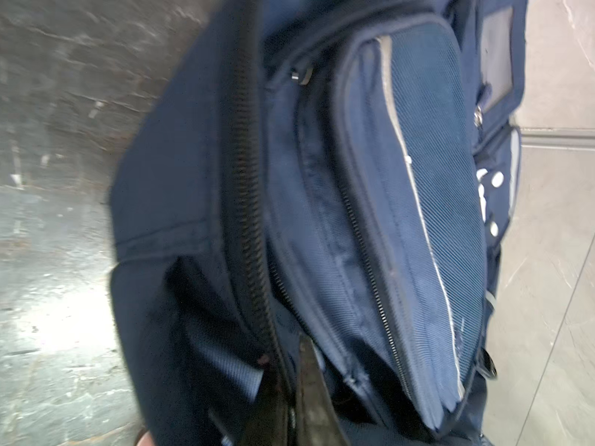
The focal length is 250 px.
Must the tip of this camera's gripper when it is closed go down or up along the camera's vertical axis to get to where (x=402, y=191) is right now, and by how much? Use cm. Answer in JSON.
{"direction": "up", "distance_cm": 6.1}

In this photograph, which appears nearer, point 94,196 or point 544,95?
point 94,196

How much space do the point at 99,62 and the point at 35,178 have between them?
0.058 metres

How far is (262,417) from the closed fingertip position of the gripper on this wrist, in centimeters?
3.0

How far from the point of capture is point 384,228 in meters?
0.109

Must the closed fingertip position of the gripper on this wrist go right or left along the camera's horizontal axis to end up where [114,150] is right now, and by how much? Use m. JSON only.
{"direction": "left", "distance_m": 0.092}

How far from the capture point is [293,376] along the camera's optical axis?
7.6cm

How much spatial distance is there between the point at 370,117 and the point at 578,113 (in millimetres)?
771

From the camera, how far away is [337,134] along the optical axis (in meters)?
0.089

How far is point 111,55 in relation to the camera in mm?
115

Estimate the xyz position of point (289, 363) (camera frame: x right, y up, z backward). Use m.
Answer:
(-0.002, -0.039, -0.076)

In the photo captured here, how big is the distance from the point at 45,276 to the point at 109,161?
6.1cm

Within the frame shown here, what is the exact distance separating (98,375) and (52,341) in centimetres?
3.4

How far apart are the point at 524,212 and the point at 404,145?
0.786 meters

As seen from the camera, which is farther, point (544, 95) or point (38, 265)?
point (544, 95)

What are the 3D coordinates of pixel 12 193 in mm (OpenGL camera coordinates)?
(-126, 12, -107)

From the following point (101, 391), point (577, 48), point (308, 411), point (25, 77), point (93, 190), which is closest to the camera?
point (308, 411)

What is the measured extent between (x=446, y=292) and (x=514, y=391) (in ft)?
2.460

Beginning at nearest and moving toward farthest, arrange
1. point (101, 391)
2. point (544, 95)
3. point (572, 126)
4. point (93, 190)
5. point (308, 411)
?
1. point (308, 411)
2. point (93, 190)
3. point (101, 391)
4. point (544, 95)
5. point (572, 126)

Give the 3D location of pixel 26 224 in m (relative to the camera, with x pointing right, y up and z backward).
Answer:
(-0.125, -0.001, -0.112)

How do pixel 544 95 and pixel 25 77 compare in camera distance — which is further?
pixel 544 95

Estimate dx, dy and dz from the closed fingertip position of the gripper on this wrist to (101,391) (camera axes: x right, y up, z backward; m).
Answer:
(-0.117, -0.049, -0.057)

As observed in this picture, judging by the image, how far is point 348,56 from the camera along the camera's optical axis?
0.089m

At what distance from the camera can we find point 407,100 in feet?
0.372

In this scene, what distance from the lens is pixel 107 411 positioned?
0.159m

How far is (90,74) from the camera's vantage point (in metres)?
0.112

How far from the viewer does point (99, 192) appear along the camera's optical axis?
12.6 centimetres
